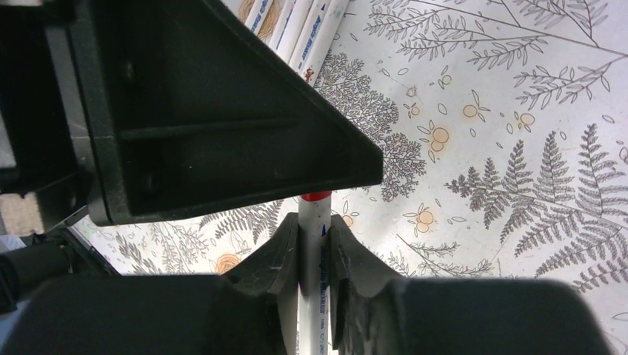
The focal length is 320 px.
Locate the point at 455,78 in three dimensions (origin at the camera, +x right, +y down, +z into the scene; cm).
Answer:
(9.3, -6.9, 21.5)

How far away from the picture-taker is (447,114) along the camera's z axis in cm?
22.0

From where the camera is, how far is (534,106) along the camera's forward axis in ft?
0.653

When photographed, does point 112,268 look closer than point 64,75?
No

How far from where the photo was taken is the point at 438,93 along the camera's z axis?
22.0cm

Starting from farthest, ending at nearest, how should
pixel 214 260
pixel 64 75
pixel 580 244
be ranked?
1. pixel 214 260
2. pixel 580 244
3. pixel 64 75

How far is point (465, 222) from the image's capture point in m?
0.223

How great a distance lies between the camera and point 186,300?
0.033 metres

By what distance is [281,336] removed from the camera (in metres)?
0.063

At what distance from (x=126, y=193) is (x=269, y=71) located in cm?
5.1

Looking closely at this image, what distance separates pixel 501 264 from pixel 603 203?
0.226 feet

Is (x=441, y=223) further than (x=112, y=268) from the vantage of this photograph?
No

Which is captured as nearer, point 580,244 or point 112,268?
point 580,244

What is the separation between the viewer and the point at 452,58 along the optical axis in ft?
0.702

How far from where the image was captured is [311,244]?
12.4 centimetres

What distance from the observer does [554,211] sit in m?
0.202

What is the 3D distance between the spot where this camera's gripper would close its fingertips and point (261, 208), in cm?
14.8

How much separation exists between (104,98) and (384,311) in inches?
2.97

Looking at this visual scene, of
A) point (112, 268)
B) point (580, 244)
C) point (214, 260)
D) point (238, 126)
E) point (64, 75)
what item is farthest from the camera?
point (112, 268)

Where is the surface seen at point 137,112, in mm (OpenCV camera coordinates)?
(-47, -18, 84)

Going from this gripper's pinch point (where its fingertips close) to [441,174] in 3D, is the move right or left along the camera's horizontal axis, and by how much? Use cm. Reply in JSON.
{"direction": "right", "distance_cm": 8.9}

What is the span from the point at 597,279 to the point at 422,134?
14.0cm

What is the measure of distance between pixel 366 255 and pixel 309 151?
0.122 ft

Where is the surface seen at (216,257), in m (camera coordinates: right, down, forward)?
(-0.100, 0.076, 0.319)

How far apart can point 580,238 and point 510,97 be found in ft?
0.324

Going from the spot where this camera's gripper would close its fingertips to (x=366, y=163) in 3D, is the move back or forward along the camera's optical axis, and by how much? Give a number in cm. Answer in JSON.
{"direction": "back", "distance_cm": 3.9}

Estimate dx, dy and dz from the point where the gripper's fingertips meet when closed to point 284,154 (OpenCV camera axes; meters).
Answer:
(-0.009, -0.027, -0.047)
